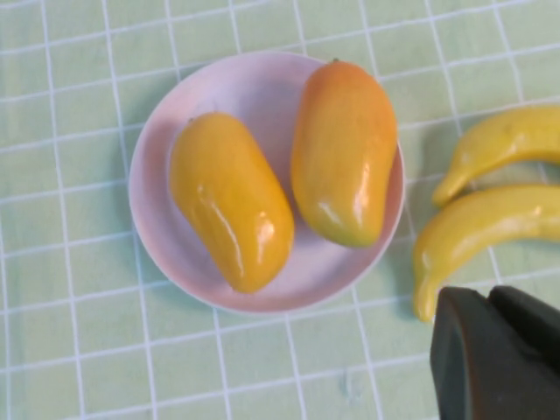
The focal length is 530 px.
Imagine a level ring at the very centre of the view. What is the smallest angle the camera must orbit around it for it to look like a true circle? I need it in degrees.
14 degrees
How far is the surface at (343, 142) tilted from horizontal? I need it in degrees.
8 degrees
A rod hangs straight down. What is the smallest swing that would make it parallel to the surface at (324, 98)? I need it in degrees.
69 degrees
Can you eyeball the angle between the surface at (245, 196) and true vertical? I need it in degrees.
78 degrees
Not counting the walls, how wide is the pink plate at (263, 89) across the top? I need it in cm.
17.7 cm
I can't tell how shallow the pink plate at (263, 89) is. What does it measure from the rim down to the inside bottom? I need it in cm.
1.8 cm
